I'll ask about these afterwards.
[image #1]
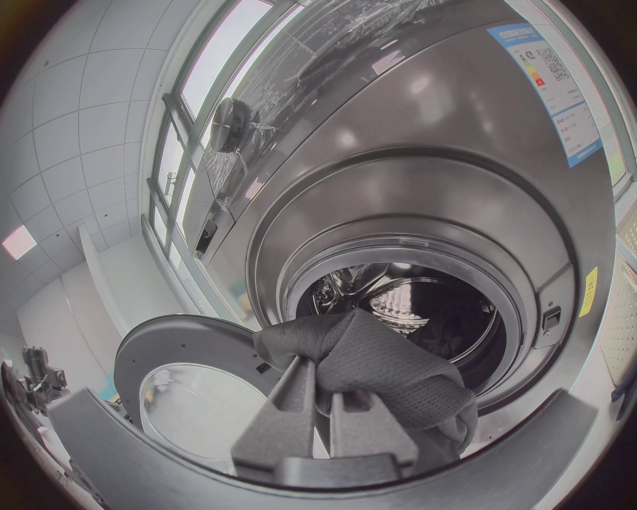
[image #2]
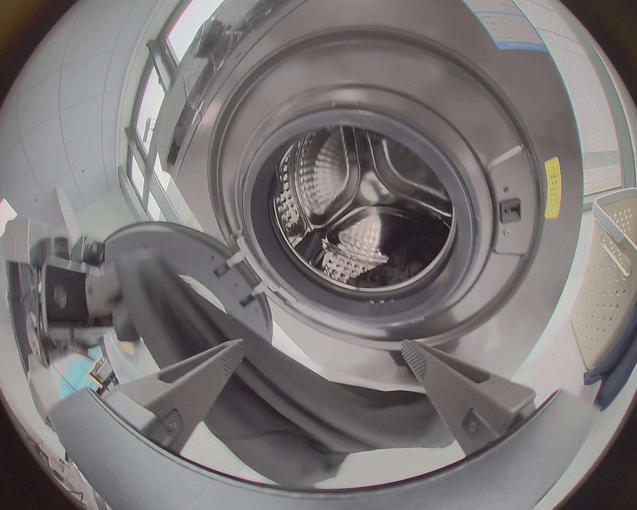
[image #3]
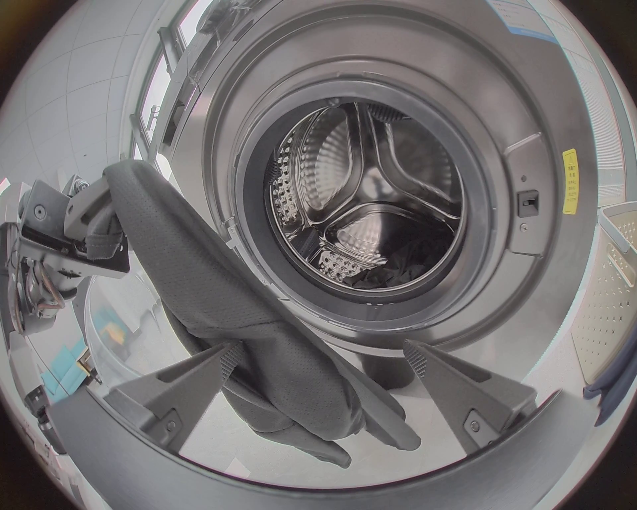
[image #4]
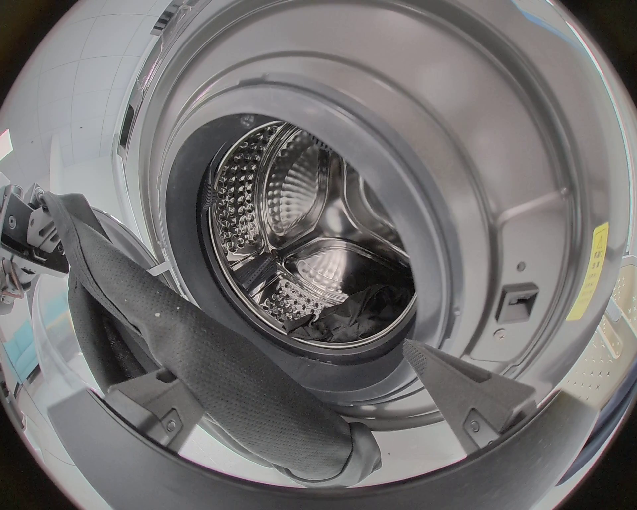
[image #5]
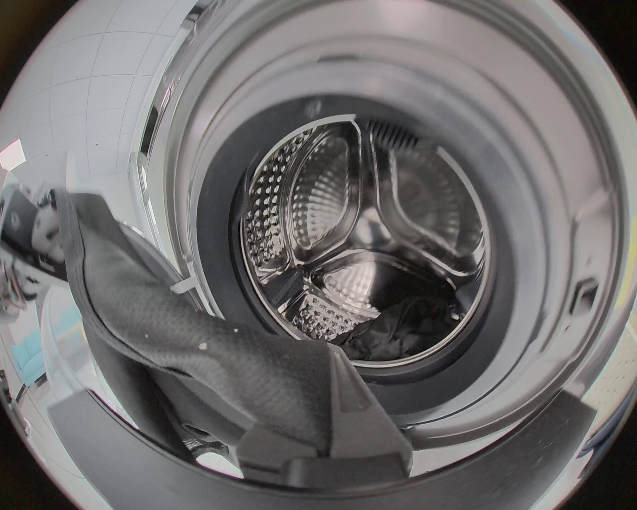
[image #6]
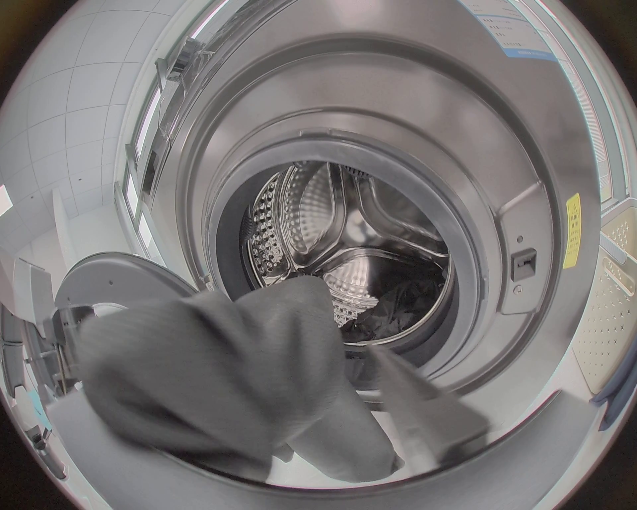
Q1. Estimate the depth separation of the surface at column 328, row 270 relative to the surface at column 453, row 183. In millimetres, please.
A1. 428 mm farther.

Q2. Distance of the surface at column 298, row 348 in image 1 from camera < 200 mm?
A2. Yep.

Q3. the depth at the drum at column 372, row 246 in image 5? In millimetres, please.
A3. Maybe 363 mm.

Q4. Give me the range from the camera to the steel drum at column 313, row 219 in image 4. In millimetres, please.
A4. That's 393 mm.

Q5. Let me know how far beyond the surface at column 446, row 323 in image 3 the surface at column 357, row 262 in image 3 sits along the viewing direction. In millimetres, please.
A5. Close to 357 mm.

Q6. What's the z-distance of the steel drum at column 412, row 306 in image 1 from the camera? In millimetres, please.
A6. I'd say 465 mm.

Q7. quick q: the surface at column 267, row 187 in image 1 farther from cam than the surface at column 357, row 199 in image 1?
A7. Yep.

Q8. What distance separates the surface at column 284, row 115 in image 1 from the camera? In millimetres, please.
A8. Close to 115 mm.

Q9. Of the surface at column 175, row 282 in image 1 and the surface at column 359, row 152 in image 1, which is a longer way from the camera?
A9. The surface at column 175, row 282 in image 1 lies farther out.

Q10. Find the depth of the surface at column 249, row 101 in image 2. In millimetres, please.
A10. I'd estimate 146 mm.

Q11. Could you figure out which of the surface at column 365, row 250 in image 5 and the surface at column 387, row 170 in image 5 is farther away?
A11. The surface at column 365, row 250 in image 5 is deeper.

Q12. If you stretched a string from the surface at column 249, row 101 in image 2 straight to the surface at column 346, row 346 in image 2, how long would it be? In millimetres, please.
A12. Just about 450 mm.

